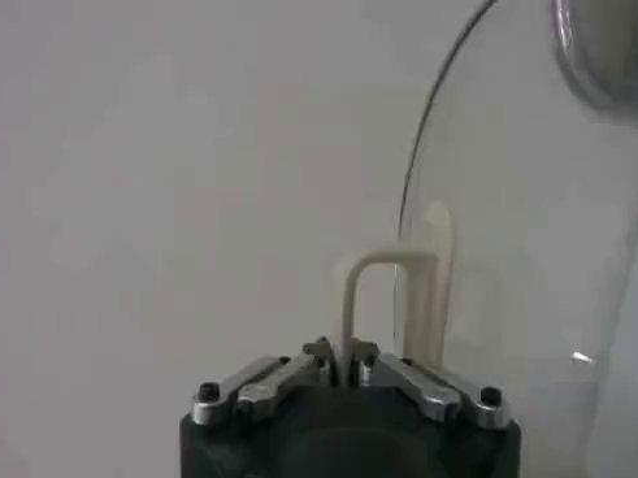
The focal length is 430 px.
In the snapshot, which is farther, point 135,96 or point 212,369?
point 212,369

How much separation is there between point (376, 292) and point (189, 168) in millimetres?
285

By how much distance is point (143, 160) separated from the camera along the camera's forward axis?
0.534m

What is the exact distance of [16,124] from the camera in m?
0.536

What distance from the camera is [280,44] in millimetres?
483

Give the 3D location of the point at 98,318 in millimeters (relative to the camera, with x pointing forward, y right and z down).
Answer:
(601, -312, 113)

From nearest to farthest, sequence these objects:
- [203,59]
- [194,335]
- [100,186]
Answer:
1. [203,59]
2. [100,186]
3. [194,335]

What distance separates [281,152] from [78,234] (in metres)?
0.297

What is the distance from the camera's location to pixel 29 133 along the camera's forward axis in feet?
1.763

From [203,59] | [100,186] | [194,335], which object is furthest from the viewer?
[194,335]

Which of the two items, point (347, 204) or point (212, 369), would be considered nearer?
point (347, 204)

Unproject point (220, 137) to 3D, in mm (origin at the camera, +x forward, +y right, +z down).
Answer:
(517, -119, -123)

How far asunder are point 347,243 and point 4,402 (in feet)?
1.921

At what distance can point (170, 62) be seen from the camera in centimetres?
49.6

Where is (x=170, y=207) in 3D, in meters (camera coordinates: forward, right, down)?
(0.549, -0.190, -0.041)

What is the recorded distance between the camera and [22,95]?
525 mm

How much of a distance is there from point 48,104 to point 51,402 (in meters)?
0.438

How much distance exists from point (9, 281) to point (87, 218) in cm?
15.9

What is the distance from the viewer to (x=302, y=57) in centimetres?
48.8

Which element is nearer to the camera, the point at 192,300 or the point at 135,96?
the point at 135,96

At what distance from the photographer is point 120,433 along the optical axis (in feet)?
2.132

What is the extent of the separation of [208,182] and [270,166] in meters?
0.081

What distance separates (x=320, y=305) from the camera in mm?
568
